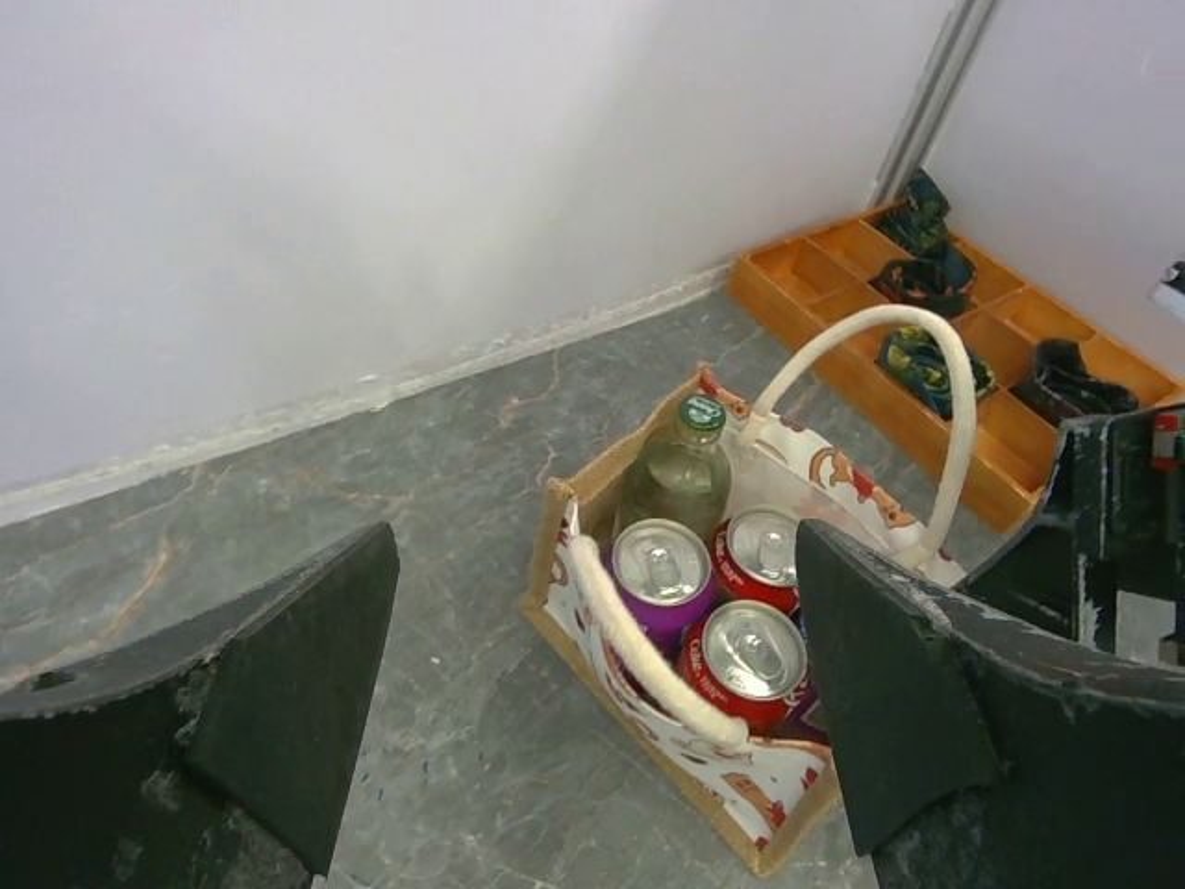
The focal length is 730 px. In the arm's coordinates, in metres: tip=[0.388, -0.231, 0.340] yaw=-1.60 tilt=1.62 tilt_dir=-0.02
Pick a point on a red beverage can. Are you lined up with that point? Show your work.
Red beverage can: pixel (754, 541)
Spot straight below the gripper: (539, 883)
Offset right in the image ≈ 0.110 m
Offset up in the image ≈ 0.148 m
Image right, in the arm's axes = (cos(yaw), sin(yaw)) = (cos(-1.60), sin(-1.60)) = (-0.029, -1.000)
Image up, in the arm's axes = (-sin(yaw), cos(yaw)) = (1.000, -0.029)
Move = offset right × image right + offset up × image up = 0.110 × (-0.029, -1.000) + 0.148 × (1.000, -0.029) = (0.145, -0.114) m
New position = tip + move = (0.388, -0.231) + (0.145, -0.114) = (0.533, -0.345) m
Distance to move = √(0.145² + (-0.114)²) = 0.184 m
Lined up (within 0.02 m)? 0.184 ≥ 0.02, so no
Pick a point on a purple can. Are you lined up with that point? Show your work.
Purple can: pixel (660, 565)
Spot straight below the gripper: (539, 883)
Offset right in the image ≈ 0.054 m
Offset up in the image ≈ 0.129 m
Image right, in the arm's axes = (cos(yaw), sin(yaw)) = (cos(-1.60), sin(-1.60)) = (-0.029, -1.000)
Image up, in the arm's axes = (-sin(yaw), cos(yaw)) = (1.000, -0.029)
Move = offset right × image right + offset up × image up = 0.054 × (-0.029, -1.000) + 0.129 × (1.000, -0.029) = (0.127, -0.058) m
New position = tip + move = (0.388, -0.231) + (0.127, -0.058) = (0.515, -0.289) m
Distance to move = √(0.127² + (-0.058)²) = 0.140 m
Lined up (within 0.02 m)? 0.140 ≥ 0.02, so no
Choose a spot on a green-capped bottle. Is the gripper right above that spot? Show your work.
Green-capped bottle: pixel (676, 480)
Spot straight below the gripper: (539, 883)
Offset right in the image ≈ 0.066 m
Offset up in the image ≈ 0.179 m
Image right, in the arm's axes = (cos(yaw), sin(yaw)) = (cos(-1.60), sin(-1.60)) = (-0.029, -1.000)
Image up, in the arm's axes = (-sin(yaw), cos(yaw)) = (1.000, -0.029)
Move = offset right × image right + offset up × image up = 0.066 × (-0.029, -1.000) + 0.179 × (1.000, -0.029) = (0.177, -0.071) m
New position = tip + move = (0.388, -0.231) + (0.177, -0.071) = (0.565, -0.302) m
Distance to move = √(0.177² + (-0.071)²) = 0.191 m
Lined up (within 0.02 m)? 0.191 ≥ 0.02, so no
